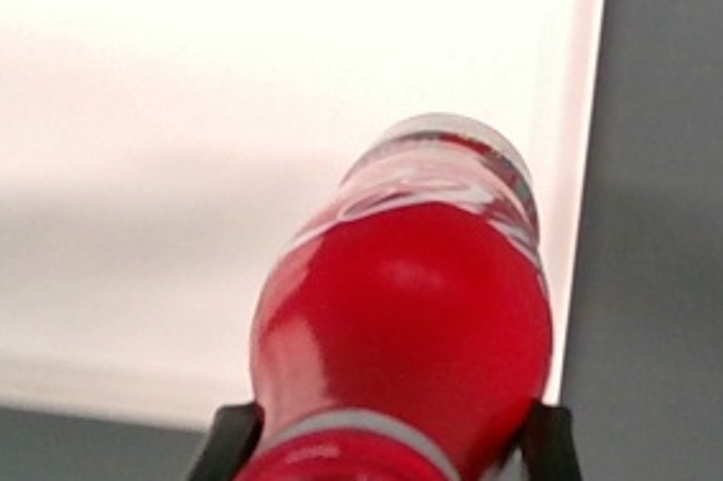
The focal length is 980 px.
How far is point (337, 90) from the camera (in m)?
0.435
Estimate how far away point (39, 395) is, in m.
0.461
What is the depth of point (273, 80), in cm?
43.7
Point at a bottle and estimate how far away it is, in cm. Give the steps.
Pixel: (406, 334)
Edges: (257, 399), (499, 461)
Apparent span = √((499 - 257)² + (461 - 399)²) = 250 px
Real span ≈ 3.7 cm
Distance = focal length × real span / apparent span = 980 × 3.7 / 250 = 14.5 cm
